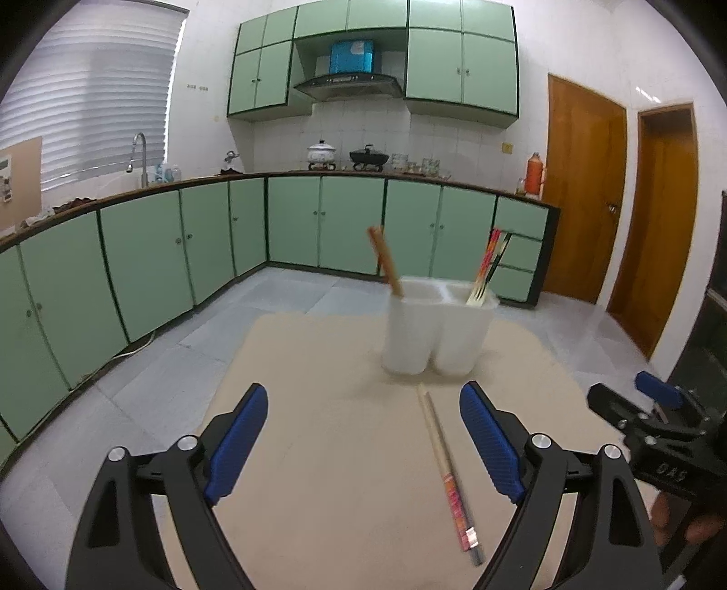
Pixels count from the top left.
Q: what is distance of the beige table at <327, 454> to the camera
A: 26.6 cm.
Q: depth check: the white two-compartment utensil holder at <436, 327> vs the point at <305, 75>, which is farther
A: The point at <305, 75>.
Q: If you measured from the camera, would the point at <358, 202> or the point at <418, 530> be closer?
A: The point at <418, 530>.
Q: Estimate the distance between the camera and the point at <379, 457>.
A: 26.7 cm.
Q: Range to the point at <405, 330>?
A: 35.6 cm.
